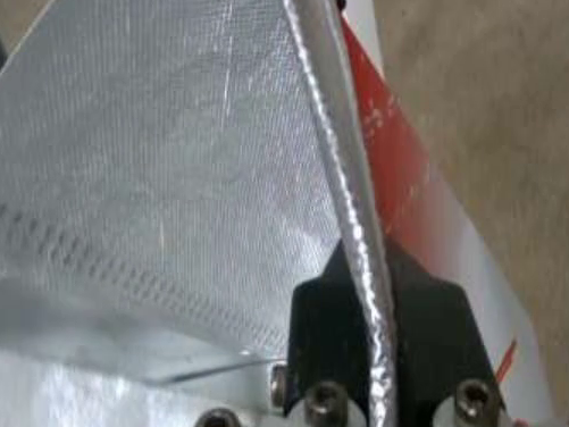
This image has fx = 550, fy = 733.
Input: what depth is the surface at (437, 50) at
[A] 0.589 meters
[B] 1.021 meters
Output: B
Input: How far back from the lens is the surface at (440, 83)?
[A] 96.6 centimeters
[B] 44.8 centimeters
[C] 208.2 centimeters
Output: A
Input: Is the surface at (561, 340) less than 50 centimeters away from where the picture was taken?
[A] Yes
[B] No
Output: B
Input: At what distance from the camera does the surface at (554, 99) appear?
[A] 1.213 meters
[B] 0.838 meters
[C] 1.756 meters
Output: B
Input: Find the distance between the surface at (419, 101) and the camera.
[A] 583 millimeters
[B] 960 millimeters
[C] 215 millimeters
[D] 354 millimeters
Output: B
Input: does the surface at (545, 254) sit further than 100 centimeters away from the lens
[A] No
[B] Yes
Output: A
